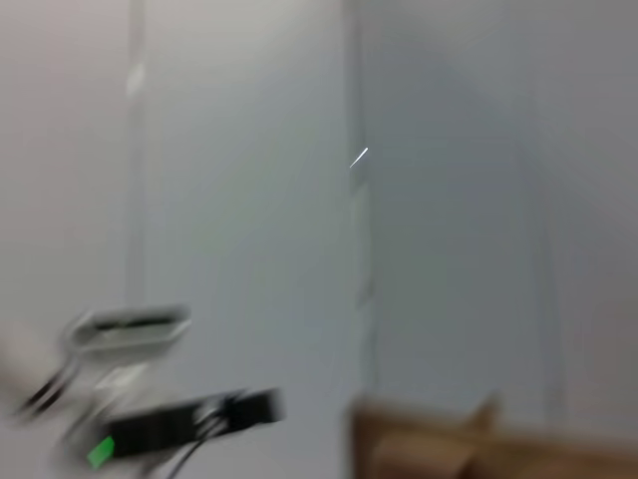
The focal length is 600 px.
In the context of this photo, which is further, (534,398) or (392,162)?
(392,162)

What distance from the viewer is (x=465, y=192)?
34.92 inches

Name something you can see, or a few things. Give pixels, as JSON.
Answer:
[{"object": "green light", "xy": [101, 452]}, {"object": "bag", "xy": [469, 448]}]

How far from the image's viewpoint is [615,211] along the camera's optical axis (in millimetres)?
703

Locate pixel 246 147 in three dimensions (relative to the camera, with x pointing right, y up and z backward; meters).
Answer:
(-0.124, 0.147, -0.947)

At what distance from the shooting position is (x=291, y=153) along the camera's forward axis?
98.2cm

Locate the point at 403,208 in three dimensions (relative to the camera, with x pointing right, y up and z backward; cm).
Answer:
(12.3, 5.2, -96.0)

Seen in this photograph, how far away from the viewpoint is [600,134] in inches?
28.43

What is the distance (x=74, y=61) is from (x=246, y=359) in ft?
1.60

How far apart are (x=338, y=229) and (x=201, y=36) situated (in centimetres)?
37.1

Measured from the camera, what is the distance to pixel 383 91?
1011 millimetres

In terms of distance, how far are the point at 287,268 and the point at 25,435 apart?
1.359 feet

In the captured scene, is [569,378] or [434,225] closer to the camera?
[569,378]

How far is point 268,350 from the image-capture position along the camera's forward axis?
2.977ft

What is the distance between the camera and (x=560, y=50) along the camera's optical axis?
776mm

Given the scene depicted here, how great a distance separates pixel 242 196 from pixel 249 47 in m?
0.25

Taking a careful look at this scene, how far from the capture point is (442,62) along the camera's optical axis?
93.1 centimetres
